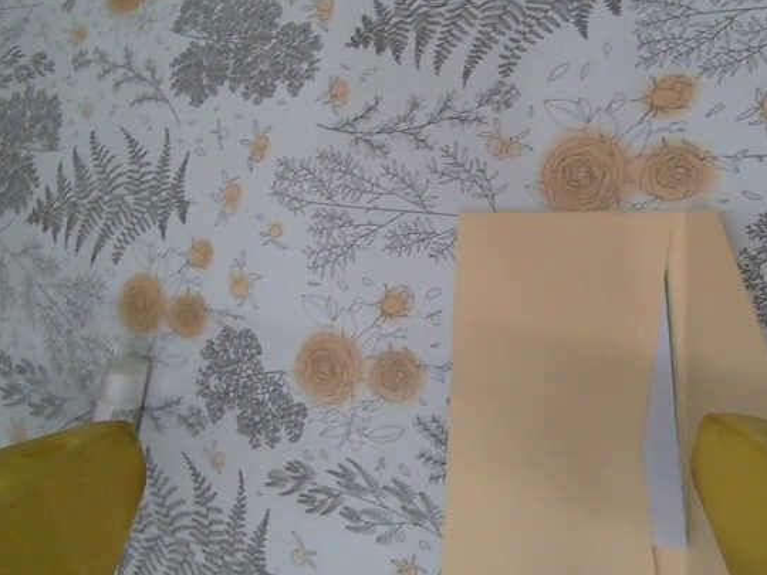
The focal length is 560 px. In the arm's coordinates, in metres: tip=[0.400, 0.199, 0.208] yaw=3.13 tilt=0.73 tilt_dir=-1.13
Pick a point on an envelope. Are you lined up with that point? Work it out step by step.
Envelope: at (557, 291)
Spot straight below the gripper: (557, 381)
Error right in the image ≈ 0.003 m
Error up in the image ≈ 0.042 m
Image right, in the arm's axes = (cos(yaw), sin(yaw)) = (cos(3.13), sin(3.13)) = (-1.000, 0.012)
Image up, in the arm's axes = (-sin(yaw), cos(yaw)) = (-0.012, -1.000)
Move = error right · image right + error up · image up = 0.003 · (-1.000, 0.012) + 0.042 · (-0.012, -1.000) = (-0.004, -0.042) m
New position = tip + move = (0.400, 0.199) + (-0.004, -0.042) = (0.396, 0.157) m
Distance to move = √((-0.004)² + (-0.042)²) = 0.042 m
Lined up (within 0.02 m)? 0.042 ≥ 0.02, so no
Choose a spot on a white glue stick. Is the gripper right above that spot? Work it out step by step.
White glue stick: at (121, 392)
Spot straight below the gripper: (557, 381)
Error right in the image ≈ -0.259 m
Error up in the image ≈ -0.008 m
Image right, in the arm's axes = (cos(yaw), sin(yaw)) = (cos(3.13), sin(3.13)) = (-1.000, 0.012)
Image up, in the arm's axes = (-sin(yaw), cos(yaw)) = (-0.012, -1.000)
Move = error right · image right + error up · image up = -0.259 · (-1.000, 0.012) + (-0.008) · (-0.012, -1.000) = (0.259, 0.005) m
New position = tip + move = (0.400, 0.199) + (0.259, 0.005) = (0.659, 0.204) m
Distance to move = √(0.259² + 0.005²) = 0.259 m
Lined up (within 0.02 m)? 0.259 ≥ 0.02, so no
